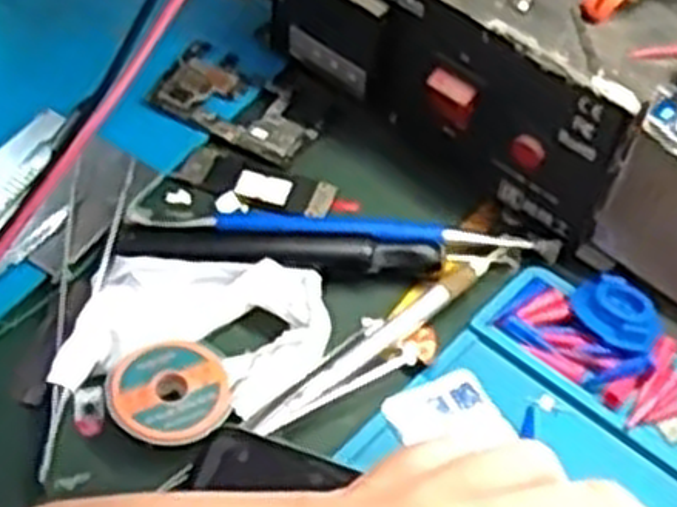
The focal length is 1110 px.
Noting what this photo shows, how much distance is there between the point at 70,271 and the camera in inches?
16.98

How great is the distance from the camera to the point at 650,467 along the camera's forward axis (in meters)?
0.393

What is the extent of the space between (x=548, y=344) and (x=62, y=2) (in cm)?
29.6

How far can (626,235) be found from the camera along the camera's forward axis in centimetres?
43.0

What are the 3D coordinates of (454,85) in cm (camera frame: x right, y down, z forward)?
(4.2, -6.2, 42.7)

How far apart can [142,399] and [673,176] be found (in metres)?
0.200

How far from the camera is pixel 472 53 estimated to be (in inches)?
16.34

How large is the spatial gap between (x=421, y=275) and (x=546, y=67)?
0.299 feet

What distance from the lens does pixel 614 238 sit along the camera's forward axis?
434 mm

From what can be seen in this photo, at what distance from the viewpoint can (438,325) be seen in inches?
16.72

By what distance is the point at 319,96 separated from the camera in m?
0.497

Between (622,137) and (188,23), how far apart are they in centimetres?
21.0

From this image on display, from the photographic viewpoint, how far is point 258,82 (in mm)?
498

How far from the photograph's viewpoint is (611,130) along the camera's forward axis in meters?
0.395

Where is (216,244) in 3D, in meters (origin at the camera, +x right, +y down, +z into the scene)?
(-0.048, -0.004, 0.434)

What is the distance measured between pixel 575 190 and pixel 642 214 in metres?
0.025

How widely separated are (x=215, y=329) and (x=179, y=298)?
1.8 cm

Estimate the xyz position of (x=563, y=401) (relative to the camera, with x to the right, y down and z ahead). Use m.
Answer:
(0.079, 0.053, 0.407)
